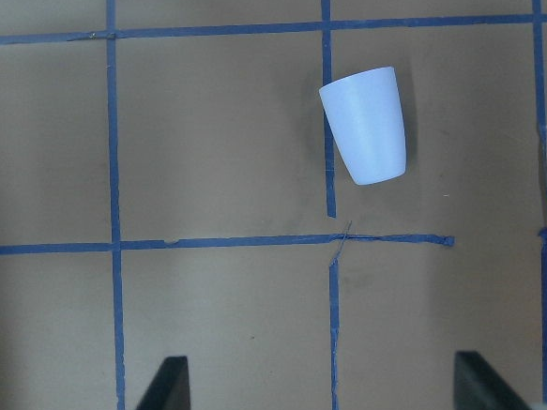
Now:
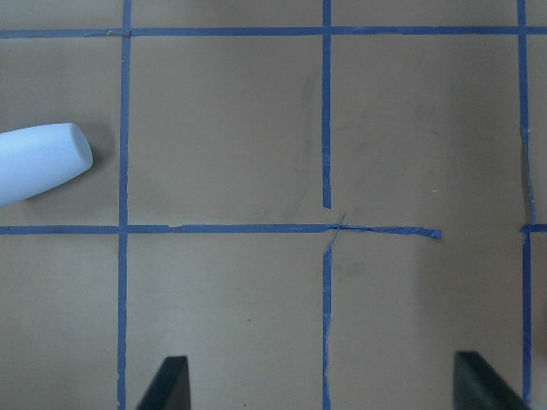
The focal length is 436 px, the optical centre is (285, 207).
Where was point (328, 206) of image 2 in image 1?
[333, 215]
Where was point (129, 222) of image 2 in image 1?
[122, 238]
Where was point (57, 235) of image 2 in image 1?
[47, 254]
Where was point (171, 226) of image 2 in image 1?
[166, 241]
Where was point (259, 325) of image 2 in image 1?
[263, 342]
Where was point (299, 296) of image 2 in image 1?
[305, 310]
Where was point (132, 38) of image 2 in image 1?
[117, 41]
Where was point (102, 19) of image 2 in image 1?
[84, 21]
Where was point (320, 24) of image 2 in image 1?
[319, 19]
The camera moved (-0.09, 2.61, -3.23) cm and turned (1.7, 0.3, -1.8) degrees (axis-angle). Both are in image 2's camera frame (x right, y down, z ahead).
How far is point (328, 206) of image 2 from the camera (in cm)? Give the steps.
Same point in image 1: (333, 215)
Lens distortion: small
Corrected for the turn = (333, 215) rotated by (-1.7, -0.3, 1.8) degrees = (330, 229)
Shift in y = 229 - 206 = 23 px
Pixels from centre = 229 - 207 = 22 px
Depth = (focal length · move down - pixels from centre · move ahead) / shift = (436 · 2.61 - 22 · (-3.23)) / 23 = (1137.96 - (-71.06)) / 23 = 1209.02 / 23 = 52.6 cm
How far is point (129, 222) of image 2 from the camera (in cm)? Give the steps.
Same point in image 1: (122, 238)
Lens distortion: small
Corrected for the turn = (122, 238) rotated by (-1.7, -0.3, 1.8) degrees = (118, 246)
Shift in y = 246 - 222 = 24 px
Pixels from centre = 246 - 207 = 39 px
Depth = (focal length · move down - pixels from centre · move ahead) / shift = (436 · 2.61 - 39 · (-3.23)) / 24 = (1137.96 - (-125.97)) / 24 = 1263.93 / 24 = 52.7 cm
